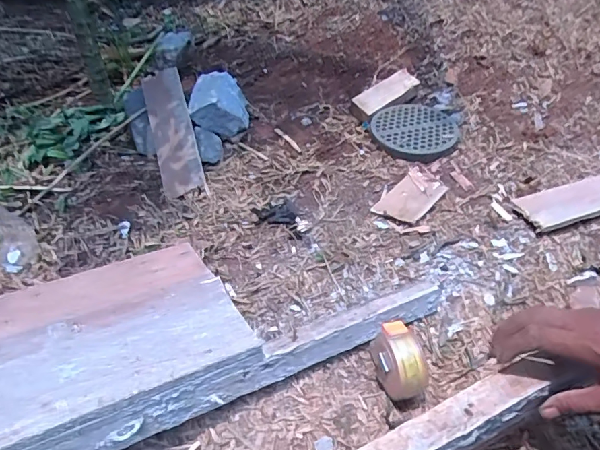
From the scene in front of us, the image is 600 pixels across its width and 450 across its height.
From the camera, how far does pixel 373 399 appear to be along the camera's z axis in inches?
21.68

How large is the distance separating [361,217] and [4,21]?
1282 millimetres

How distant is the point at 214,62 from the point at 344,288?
28.68 inches

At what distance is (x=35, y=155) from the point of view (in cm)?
85.8

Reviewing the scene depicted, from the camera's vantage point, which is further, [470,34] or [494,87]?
[470,34]

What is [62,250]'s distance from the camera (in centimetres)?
74.3

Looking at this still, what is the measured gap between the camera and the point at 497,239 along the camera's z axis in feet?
2.418

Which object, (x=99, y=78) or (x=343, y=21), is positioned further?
(x=343, y=21)

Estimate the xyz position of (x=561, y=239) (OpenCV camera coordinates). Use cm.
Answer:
(40.1, 2.2, 73.5)

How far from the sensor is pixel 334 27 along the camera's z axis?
46.61 inches

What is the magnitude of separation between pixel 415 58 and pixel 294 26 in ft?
1.048

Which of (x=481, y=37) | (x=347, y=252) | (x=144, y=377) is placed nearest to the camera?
(x=144, y=377)

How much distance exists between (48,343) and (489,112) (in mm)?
910

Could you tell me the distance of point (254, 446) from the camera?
51.0cm

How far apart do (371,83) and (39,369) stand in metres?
0.852

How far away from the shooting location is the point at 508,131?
3.169 ft

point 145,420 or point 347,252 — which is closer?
point 145,420

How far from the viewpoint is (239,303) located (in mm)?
646

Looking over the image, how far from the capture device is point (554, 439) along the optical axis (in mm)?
520

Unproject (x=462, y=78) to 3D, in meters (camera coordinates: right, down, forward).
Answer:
(0.369, -0.332, 1.077)

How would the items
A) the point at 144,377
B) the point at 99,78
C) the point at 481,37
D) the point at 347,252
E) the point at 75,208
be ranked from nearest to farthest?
the point at 144,377 < the point at 347,252 < the point at 75,208 < the point at 99,78 < the point at 481,37

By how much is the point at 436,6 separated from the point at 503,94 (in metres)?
0.366

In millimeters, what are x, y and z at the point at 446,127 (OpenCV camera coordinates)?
(288, -191, 933)
